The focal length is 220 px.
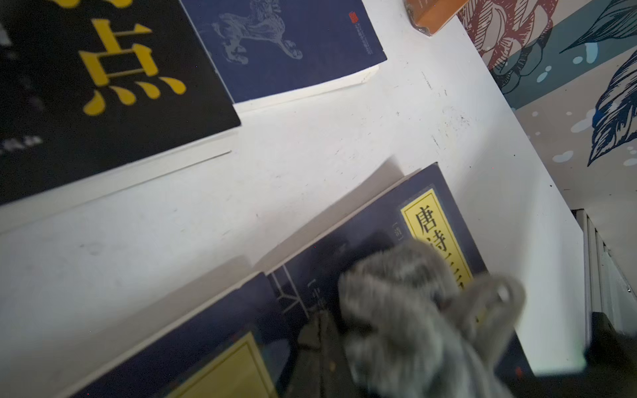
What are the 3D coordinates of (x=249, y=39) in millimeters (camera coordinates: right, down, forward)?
(-37, -83, 125)

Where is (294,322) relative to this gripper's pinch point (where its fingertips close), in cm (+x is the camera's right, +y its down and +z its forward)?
(-1.0, 0.1, 0.2)

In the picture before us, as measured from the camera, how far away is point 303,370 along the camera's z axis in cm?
6.5

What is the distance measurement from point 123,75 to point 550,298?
395 millimetres

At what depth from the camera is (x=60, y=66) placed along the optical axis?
0.072 meters

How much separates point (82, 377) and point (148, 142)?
7.1 centimetres

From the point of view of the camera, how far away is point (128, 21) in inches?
3.31

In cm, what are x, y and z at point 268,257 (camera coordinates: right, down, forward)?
(-2.3, 2.7, 10.5)

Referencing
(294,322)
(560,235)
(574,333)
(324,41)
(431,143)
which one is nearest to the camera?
(294,322)

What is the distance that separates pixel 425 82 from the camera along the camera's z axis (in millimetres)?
242

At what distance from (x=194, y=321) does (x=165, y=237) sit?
32 mm

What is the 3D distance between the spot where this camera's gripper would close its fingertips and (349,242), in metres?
0.040

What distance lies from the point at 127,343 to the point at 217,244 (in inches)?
1.56

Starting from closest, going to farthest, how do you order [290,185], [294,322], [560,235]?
[294,322]
[290,185]
[560,235]

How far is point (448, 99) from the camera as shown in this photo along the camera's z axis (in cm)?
26.0

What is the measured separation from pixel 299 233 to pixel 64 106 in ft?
0.312

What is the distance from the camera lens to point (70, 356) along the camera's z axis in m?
0.067

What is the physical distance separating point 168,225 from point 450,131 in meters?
0.261

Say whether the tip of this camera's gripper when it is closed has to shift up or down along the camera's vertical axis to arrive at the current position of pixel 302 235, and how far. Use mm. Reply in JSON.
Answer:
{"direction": "up", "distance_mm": 31}

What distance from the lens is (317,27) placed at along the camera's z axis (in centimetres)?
15.0

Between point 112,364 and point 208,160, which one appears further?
point 208,160

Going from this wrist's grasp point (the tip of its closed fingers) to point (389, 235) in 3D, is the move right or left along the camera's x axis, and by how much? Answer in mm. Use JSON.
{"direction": "right", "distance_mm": 43}

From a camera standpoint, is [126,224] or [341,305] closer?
[126,224]

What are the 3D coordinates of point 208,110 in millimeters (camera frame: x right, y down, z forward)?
(-43, -32, 89)

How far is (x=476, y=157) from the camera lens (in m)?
0.253

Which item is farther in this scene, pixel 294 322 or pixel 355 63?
pixel 355 63

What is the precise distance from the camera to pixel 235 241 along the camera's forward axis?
99 millimetres
